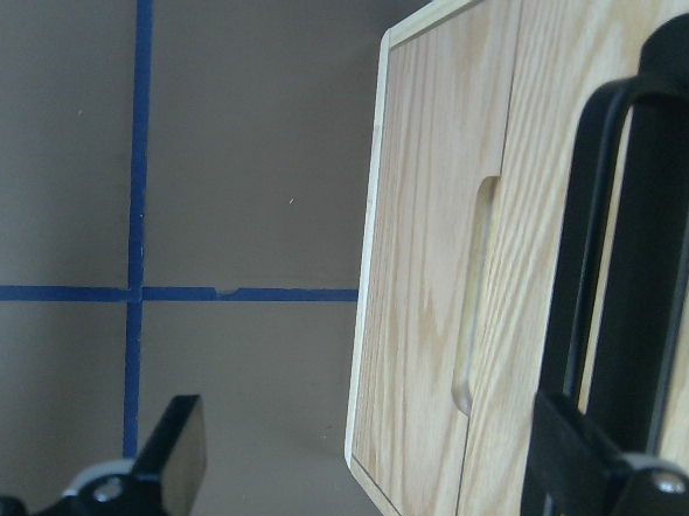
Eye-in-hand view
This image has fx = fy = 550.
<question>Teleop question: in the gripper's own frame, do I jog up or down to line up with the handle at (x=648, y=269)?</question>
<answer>up</answer>
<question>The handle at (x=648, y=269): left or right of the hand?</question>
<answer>right</answer>
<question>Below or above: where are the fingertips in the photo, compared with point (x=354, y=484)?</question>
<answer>above</answer>
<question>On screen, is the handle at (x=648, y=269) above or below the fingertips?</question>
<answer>above</answer>
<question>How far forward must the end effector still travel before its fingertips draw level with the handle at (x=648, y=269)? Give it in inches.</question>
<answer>0.5 inches</answer>
